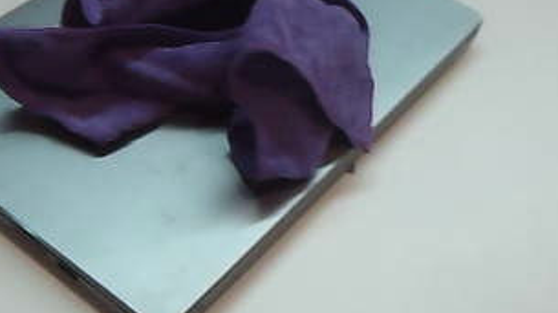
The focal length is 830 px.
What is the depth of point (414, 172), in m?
0.495
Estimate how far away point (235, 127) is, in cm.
45.1
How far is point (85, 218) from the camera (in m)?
0.427
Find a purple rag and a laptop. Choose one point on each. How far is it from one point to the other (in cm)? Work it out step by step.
Purple rag: pixel (258, 43), depth ≈ 40.6 cm
Laptop: pixel (149, 226), depth ≈ 42.7 cm
Gap in the image plane ≈ 10.7 cm
Depth gap = 42.7 − 40.6 = 2.1 cm
Straight-line distance = √(gap in the image plane² + depth gap²) = √(10.7² + 2.1²) = 10.9 cm
